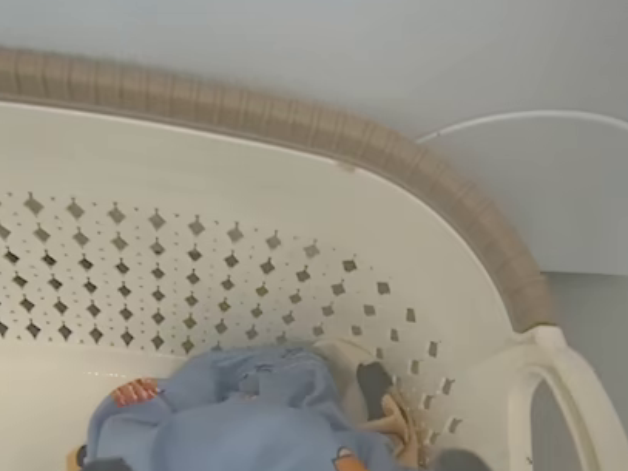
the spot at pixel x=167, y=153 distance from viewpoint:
21.6 cm
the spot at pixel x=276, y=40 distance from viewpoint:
20.0 cm
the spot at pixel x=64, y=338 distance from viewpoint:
29.3 cm
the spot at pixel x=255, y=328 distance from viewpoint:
27.9 cm
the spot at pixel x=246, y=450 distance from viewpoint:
19.7 cm
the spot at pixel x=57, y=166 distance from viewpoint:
22.1 cm
